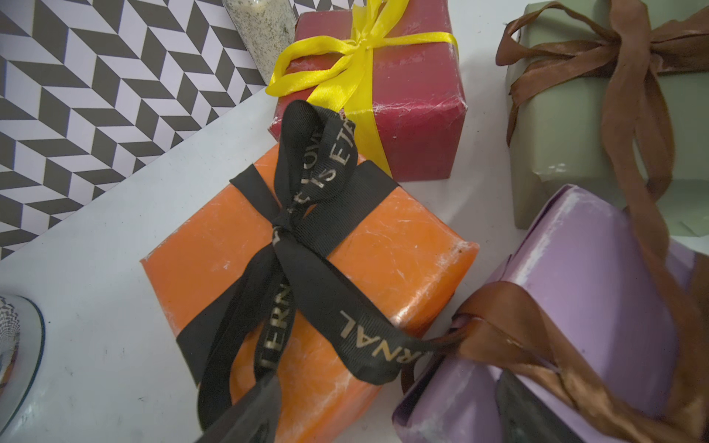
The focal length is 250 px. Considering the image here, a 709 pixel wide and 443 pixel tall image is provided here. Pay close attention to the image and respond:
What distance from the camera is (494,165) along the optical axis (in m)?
0.225

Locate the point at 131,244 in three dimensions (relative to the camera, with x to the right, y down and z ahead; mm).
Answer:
(-246, 15, 257)

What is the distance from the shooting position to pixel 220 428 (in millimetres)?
64

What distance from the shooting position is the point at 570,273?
0.109 meters

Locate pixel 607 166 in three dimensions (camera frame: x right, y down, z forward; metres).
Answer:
(0.139, -0.034, 0.142)

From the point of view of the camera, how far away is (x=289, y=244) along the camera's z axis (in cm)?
11.1

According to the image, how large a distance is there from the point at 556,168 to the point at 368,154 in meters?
0.121

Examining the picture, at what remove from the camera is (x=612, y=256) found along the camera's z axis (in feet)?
0.362

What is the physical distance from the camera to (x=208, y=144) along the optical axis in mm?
307

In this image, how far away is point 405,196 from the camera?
4.95 inches

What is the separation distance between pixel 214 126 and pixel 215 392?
1.049ft

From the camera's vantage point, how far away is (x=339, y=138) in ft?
0.408

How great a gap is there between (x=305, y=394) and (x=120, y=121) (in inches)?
13.59

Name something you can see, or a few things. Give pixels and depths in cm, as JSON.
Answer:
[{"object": "lilac box", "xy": [598, 269], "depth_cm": 10.9}, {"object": "orange box", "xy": [383, 249], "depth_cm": 11.5}]

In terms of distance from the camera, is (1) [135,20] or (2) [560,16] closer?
(2) [560,16]

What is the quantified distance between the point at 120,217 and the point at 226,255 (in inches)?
9.92

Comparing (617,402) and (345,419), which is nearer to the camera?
(617,402)

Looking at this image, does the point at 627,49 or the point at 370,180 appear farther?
the point at 627,49
